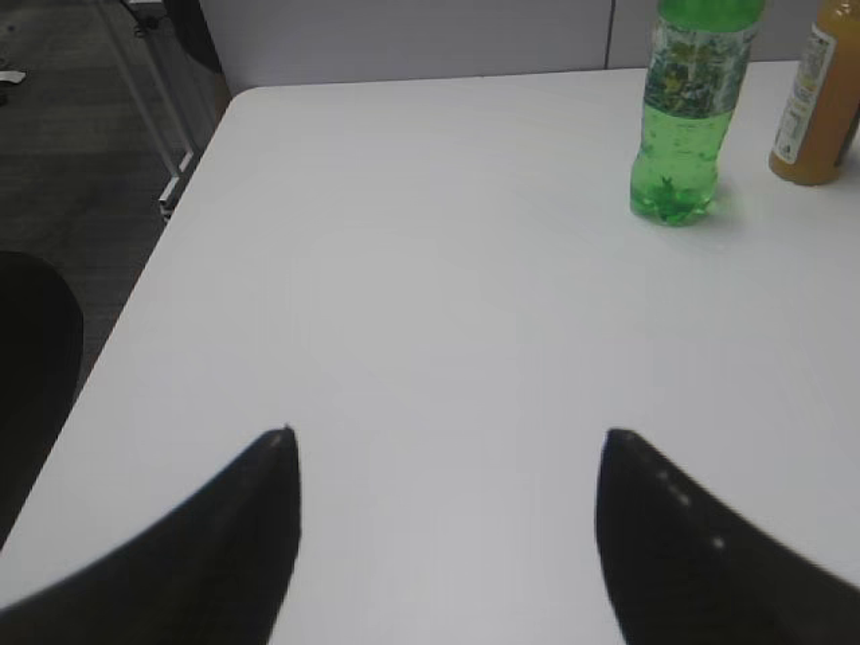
(1) tcp to the sprite along the approach axis, how far
Solution: About 12.5 inches along the axis.
(2) Which way is the sprite, left or right of the gripper jaws?
Solution: Right, no doubt.
